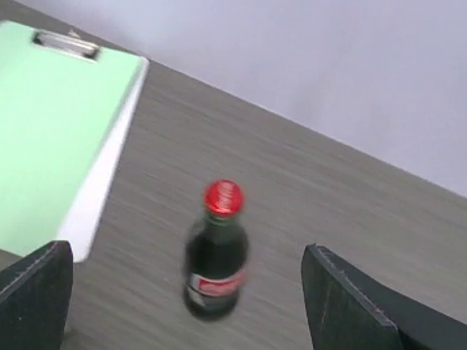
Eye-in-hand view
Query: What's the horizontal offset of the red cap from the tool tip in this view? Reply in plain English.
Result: Approximately 0.021 m right.
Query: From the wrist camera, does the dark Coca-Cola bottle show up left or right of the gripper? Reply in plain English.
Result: Right.
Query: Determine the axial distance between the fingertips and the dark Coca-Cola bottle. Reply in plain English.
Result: The dark Coca-Cola bottle: 0.135 m.
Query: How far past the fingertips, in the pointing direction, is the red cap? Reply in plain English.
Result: Approx. 0.137 m.
